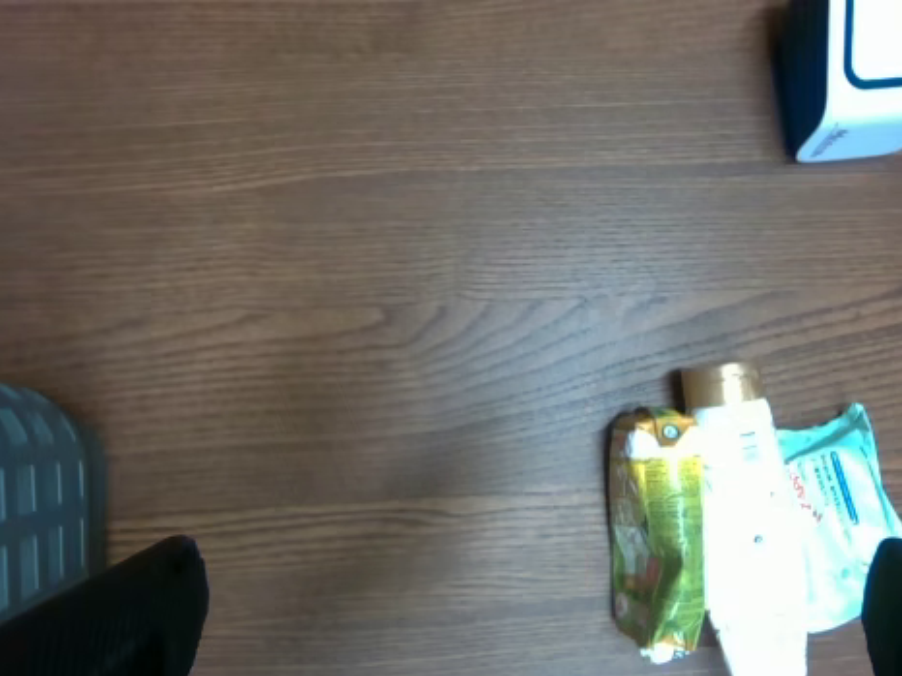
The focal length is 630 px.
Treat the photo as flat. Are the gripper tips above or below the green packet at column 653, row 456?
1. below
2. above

1. below

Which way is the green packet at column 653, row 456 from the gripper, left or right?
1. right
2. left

1. right

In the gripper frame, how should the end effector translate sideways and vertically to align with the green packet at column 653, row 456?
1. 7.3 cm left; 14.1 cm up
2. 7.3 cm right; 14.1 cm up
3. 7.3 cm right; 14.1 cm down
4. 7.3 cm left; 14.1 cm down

3. 7.3 cm right; 14.1 cm down

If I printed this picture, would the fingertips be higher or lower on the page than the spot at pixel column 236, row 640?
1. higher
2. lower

1. higher

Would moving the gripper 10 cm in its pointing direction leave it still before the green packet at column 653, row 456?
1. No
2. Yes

2. Yes

